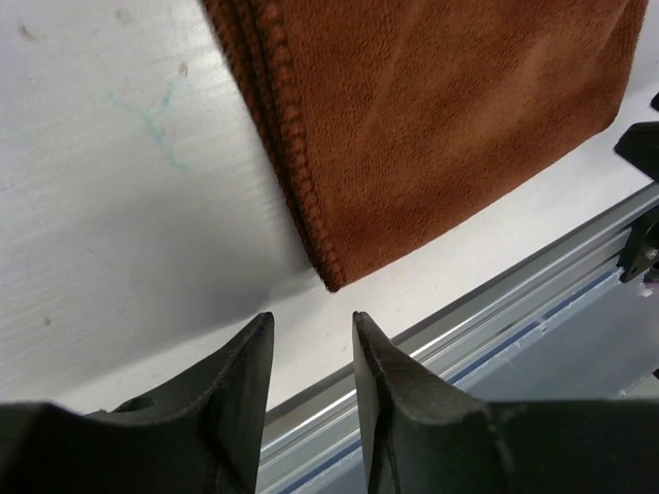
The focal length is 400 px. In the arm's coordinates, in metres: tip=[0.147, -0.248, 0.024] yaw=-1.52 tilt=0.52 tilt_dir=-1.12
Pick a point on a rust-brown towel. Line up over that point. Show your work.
Rust-brown towel: at (404, 112)
Where the gripper would land: (295, 289)
Gap right in the picture ≈ 0.034 m
Gap up in the picture ≈ 0.068 m
Picture right, in the arm's axes = (cos(yaw), sin(yaw)) = (cos(-1.52), sin(-1.52)) = (0.051, -0.999)
Picture up, in the arm's axes = (-sin(yaw), cos(yaw)) = (0.999, 0.051)
Move = gap right × picture right + gap up × picture up = 0.034 × (0.051, -0.999) + 0.068 × (0.999, 0.051) = (0.070, -0.030) m
Target = tip + move = (0.147, -0.248) + (0.070, -0.030) = (0.217, -0.278) m
Length of the move = √(0.070² + (-0.030)²) = 0.076 m
Lined up before the move (within 0.02 m)? 0.076 ≥ 0.02, so no
